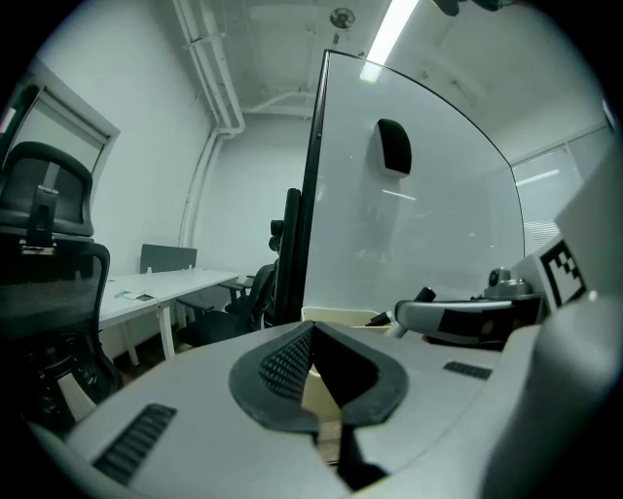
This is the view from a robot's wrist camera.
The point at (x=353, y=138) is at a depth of 0.224 m.
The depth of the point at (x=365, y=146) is 0.225 m.
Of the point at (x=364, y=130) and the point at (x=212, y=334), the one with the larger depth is the point at (x=212, y=334).
